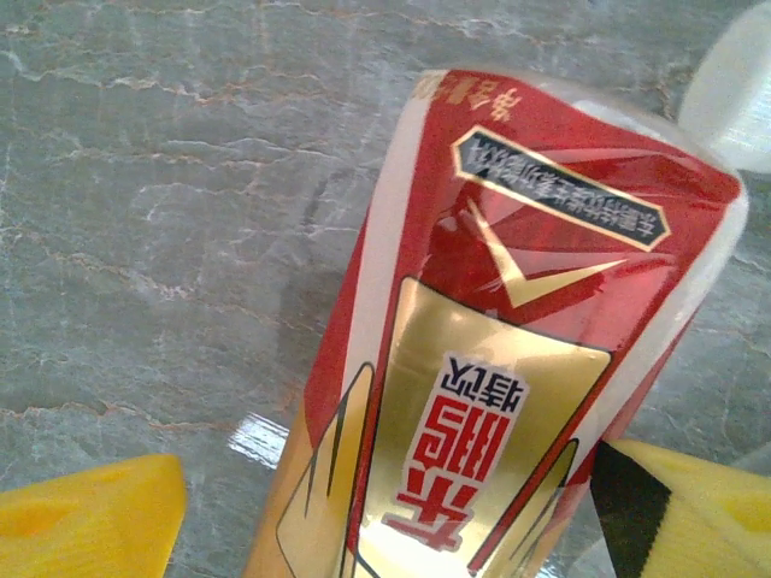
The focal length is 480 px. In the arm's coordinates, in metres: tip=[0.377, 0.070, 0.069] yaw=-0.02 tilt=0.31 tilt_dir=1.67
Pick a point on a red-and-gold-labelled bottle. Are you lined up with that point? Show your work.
Red-and-gold-labelled bottle: at (482, 361)
Spot straight below the gripper: (385, 465)
Error right in the image ≈ 0.017 m
Error up in the image ≈ 0.024 m
Image right, in the arm's axes = (cos(yaw), sin(yaw)) = (cos(-0.02), sin(-0.02)) = (1.000, -0.020)
Image up, in the arm's axes = (-sin(yaw), cos(yaw)) = (0.020, 1.000)
Move = error right × image right + error up × image up = 0.017 × (1.000, -0.020) + 0.024 × (0.020, 1.000) = (0.017, 0.024) m
Target = tip + move = (0.377, 0.070) + (0.017, 0.024) = (0.394, 0.094) m
Distance to move = √(0.017² + 0.024²) = 0.029 m
Lined up (within 0.02 m)? 0.029 ≥ 0.02, so no
